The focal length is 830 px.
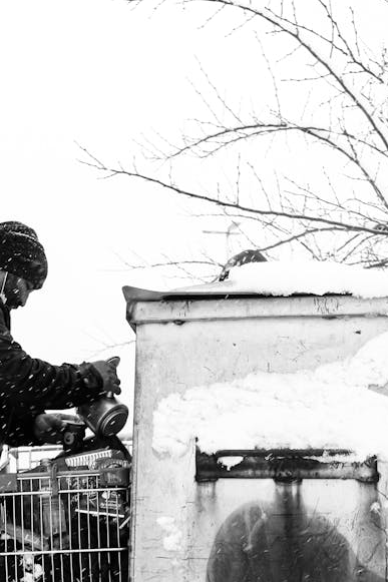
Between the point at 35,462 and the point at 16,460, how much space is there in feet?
0.35

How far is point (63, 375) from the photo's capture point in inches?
112

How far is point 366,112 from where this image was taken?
5.56m

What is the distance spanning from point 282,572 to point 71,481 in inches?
30.0

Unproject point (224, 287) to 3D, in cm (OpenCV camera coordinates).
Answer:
(10, -1, 268)

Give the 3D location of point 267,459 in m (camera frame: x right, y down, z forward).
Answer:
(0.23, 0.53, 2.56)

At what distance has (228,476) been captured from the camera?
8.42ft

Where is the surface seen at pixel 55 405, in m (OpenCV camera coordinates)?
(-0.48, 0.39, 2.83)

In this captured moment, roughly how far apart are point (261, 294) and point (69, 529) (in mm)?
1005

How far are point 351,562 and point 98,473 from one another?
87 cm

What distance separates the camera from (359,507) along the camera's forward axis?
2533mm

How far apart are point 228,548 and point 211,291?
816 millimetres

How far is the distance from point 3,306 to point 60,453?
24.9 inches

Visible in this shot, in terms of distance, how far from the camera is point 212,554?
8.29 feet

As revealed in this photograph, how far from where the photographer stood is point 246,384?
8.65 feet

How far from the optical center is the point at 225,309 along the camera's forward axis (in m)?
2.67

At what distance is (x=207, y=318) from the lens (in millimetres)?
2678

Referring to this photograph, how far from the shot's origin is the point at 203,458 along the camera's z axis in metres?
2.58
